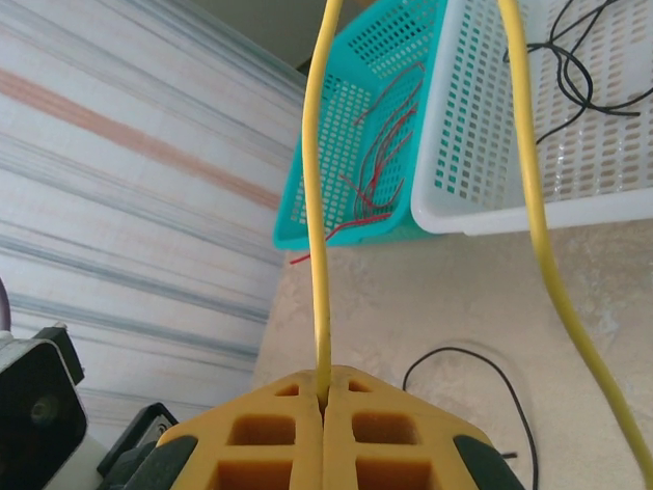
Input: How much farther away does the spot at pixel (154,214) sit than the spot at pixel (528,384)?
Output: Approximately 36.2 centimeters.
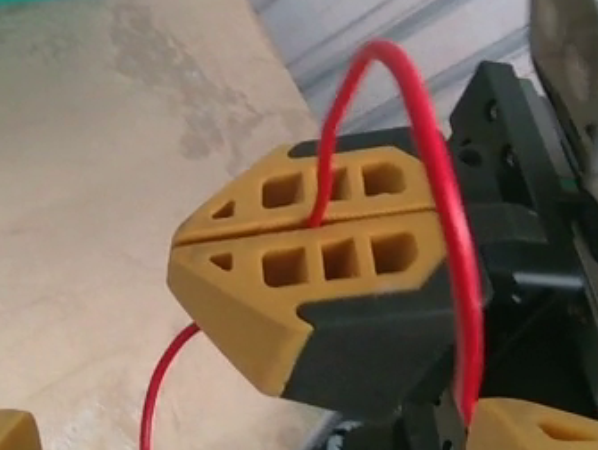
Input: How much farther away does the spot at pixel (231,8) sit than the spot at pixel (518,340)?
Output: Approximately 53.0 centimeters.
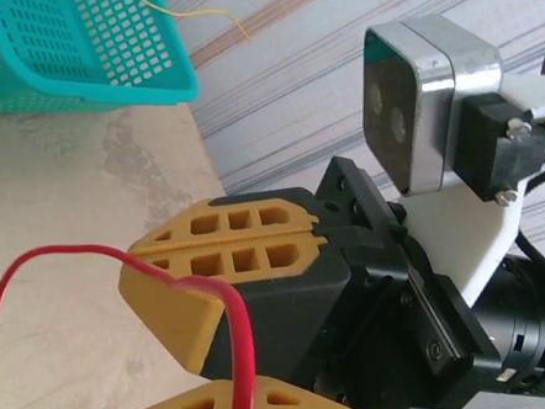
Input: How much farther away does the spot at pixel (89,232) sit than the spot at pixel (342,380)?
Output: Approximately 28.6 centimeters.
